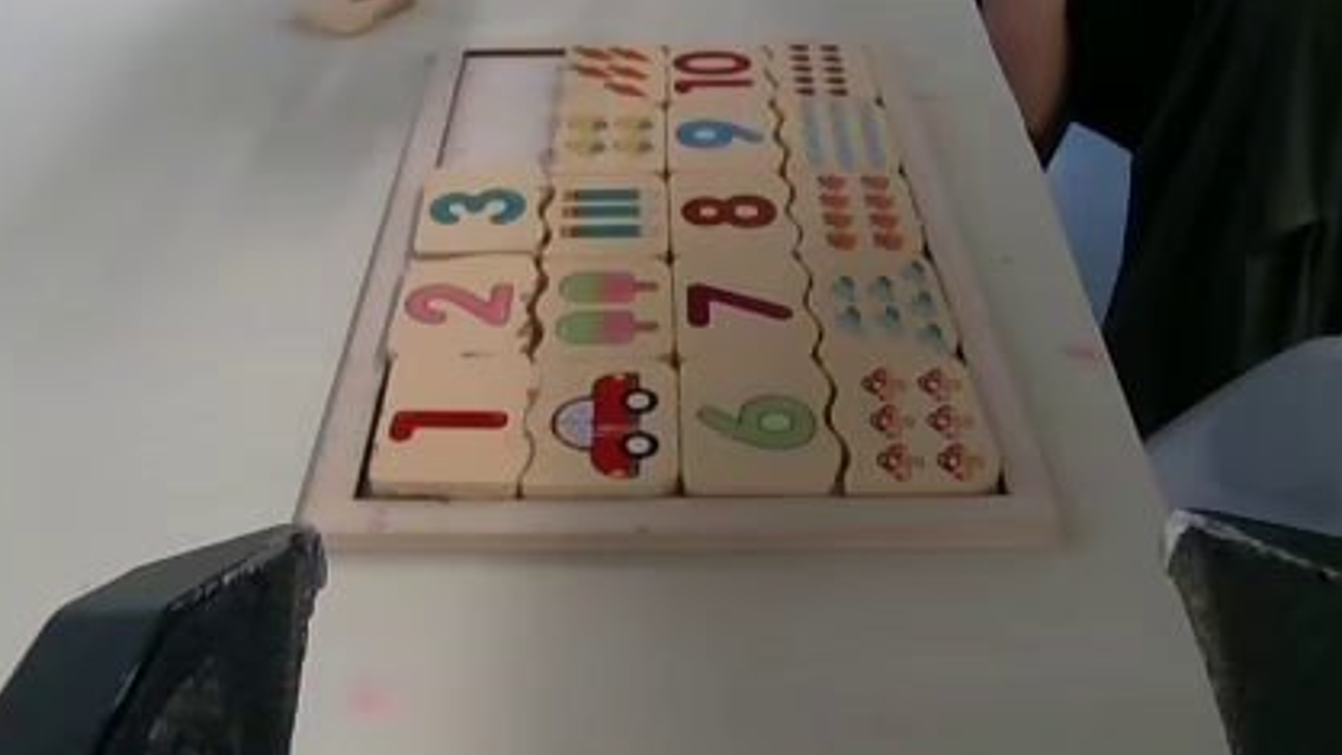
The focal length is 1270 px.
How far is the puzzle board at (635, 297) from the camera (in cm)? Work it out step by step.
True size ≈ 13.5 cm
Edge pixels: (361, 301), (980, 292)
Size in pixels = √((980 − 361)² + (301 − 292)²) = 619 px
Distance = focal length × true size ÷ size in pixels = 1270 × 13.5 ÷ 619 = 27.7 cm
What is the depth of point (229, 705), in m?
0.081
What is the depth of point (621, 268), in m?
0.280
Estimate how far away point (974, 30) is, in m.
0.384
